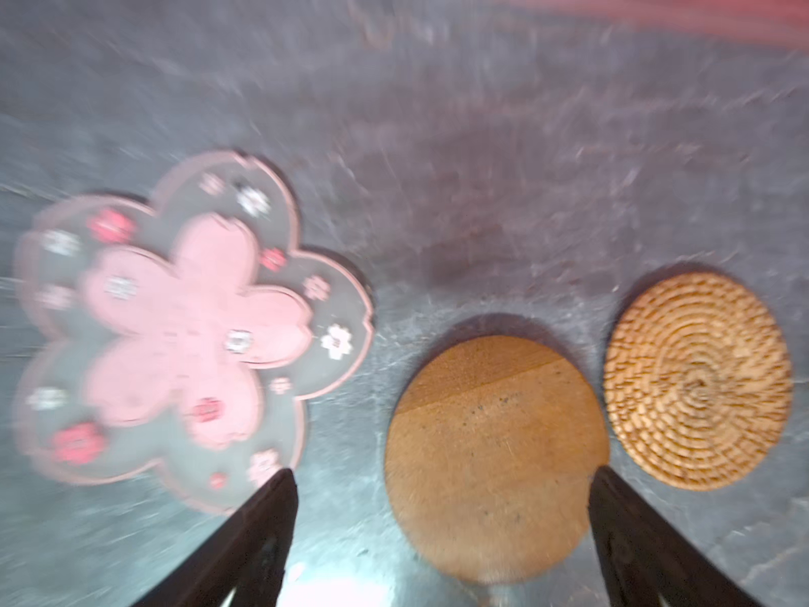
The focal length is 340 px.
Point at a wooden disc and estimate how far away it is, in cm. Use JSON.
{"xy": [497, 437], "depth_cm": 15.8}
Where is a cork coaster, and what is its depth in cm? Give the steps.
Location: (697, 371)
Opposite edges: (650, 287), (744, 475)
Apparent size = √((744 - 650)² + (475 - 287)²) = 210 px
Physical size ≈ 10.6 cm
Distance = focal length · physical size / apparent size = 340 · 10.6 / 210 = 17.2 cm
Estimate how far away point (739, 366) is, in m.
0.181
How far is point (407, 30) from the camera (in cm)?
17.1
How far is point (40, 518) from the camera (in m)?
0.143
